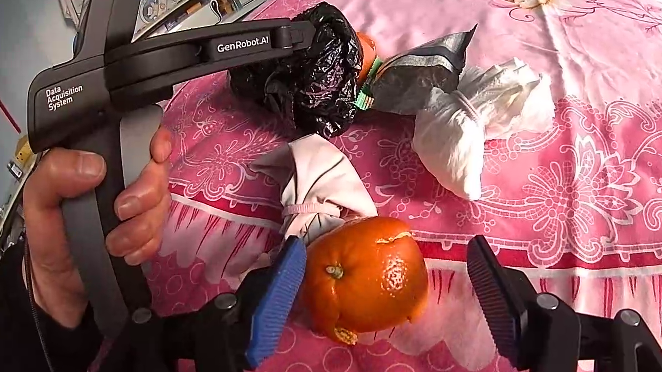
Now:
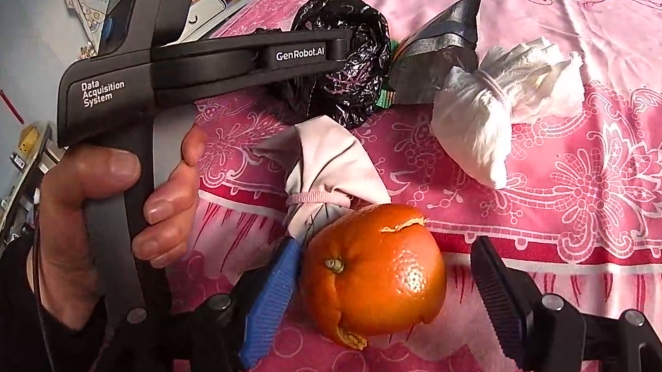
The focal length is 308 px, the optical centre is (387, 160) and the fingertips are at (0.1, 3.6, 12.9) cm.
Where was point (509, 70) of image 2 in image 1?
[483, 91]
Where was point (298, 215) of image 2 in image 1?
[293, 225]
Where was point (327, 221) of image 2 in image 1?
[321, 231]
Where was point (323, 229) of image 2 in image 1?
[318, 238]
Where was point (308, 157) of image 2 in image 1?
[301, 172]
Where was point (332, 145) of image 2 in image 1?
[323, 161]
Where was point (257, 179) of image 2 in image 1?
[254, 193]
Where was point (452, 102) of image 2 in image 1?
[431, 121]
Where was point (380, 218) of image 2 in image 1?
[373, 230]
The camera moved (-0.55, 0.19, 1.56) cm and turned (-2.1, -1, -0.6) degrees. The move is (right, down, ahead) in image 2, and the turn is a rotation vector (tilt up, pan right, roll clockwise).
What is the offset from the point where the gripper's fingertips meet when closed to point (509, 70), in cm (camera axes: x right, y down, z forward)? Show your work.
Same point in image 1: (483, 91)
Lens distortion: too large to triangulate
Estimated depth ≈ 13.4 cm
Right of the camera ≈ 5.8 cm
Down from the camera ≈ -4.3 cm
Offset = (right, down, depth) - fingertips = (5.8, -4.3, 13.4) - (0.1, 3.6, 12.9) = (5.7, -7.9, 0.5) cm
Between the fingers? no
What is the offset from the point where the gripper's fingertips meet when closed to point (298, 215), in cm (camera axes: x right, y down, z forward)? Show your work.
Same point in image 1: (293, 225)
Lens distortion: small
Corrected for the turn = (293, 225) rotated by (2.1, 1, 0.6) degrees = (299, 212)
Disparity in y = 212 - 215 = -3 px, too small to triangulate
Estimated depth ≈ 12.7 cm
Right of the camera ≈ -3.9 cm
Down from the camera ≈ 2.4 cm
Offset = (right, down, depth) - fingertips = (-3.9, 2.4, 12.7) - (0.1, 3.6, 12.9) = (-4.0, -1.2, -0.2) cm
Between the fingers? maybe
